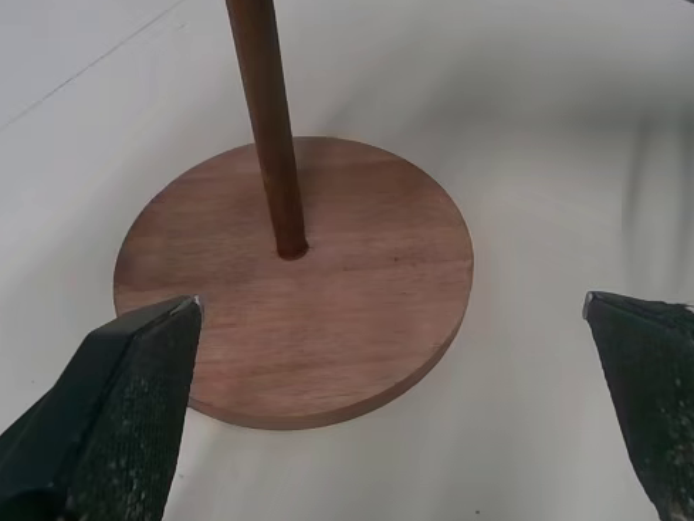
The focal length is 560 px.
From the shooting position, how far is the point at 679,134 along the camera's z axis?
0.875ft

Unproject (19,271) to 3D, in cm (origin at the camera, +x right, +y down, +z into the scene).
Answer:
(-13.3, 0.5, 22.5)

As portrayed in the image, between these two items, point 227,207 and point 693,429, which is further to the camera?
point 227,207

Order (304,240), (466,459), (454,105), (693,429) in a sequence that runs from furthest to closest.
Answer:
(454,105), (304,240), (466,459), (693,429)

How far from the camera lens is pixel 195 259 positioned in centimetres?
21.4

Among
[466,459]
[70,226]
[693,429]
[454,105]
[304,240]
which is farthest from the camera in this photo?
[454,105]

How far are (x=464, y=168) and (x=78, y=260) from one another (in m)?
0.17

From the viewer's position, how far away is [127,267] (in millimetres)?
213

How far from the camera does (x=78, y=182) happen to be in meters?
0.26

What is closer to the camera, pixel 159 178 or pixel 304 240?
pixel 304 240

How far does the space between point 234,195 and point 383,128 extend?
8.5cm

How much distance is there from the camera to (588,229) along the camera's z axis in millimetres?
231

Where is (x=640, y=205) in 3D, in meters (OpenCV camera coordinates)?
(0.126, -0.024, 0.239)

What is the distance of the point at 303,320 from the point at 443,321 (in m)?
0.05

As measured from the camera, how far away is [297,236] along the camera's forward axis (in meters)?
0.20

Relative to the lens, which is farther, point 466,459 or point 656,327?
point 466,459

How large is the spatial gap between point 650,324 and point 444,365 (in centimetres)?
11.4

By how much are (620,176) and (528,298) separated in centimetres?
8.6

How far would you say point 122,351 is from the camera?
0.07 meters

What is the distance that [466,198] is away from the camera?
243mm

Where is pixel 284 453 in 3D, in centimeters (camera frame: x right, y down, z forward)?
(-1.9, 6.0, 17.5)

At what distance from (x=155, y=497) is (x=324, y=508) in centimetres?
9.6

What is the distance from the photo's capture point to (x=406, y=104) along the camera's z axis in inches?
11.27
